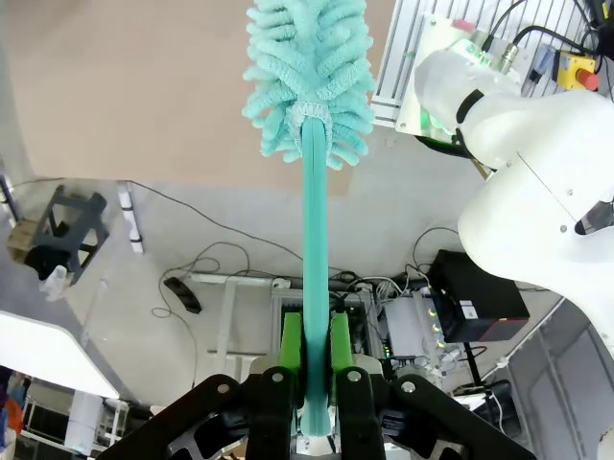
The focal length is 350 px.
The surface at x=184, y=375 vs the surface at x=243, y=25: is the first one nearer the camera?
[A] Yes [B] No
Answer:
[B] No
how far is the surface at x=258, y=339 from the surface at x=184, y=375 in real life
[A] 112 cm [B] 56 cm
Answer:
[A] 112 cm
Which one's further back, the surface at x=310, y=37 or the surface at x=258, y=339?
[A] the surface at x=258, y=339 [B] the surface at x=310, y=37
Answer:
[A] the surface at x=258, y=339
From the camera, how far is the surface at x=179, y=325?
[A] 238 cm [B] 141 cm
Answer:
[A] 238 cm
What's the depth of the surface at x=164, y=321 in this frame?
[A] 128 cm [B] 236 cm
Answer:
[B] 236 cm
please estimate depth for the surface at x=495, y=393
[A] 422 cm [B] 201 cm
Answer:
[B] 201 cm
